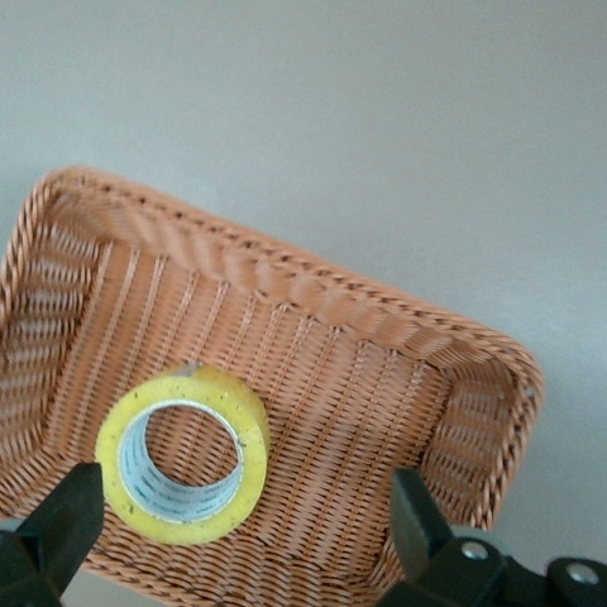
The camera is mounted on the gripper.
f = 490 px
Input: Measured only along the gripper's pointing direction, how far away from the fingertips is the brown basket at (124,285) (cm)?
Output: The brown basket at (124,285) is 20.3 centimetres ahead.
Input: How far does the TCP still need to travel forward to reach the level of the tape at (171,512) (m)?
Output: Approximately 0.156 metres.
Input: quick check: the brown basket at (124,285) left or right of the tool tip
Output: Pretty sure it's left.
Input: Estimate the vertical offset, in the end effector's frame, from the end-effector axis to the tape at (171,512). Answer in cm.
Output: Move the gripper 8.9 centimetres down.
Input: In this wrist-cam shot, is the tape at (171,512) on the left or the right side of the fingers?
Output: The tape at (171,512)? left.
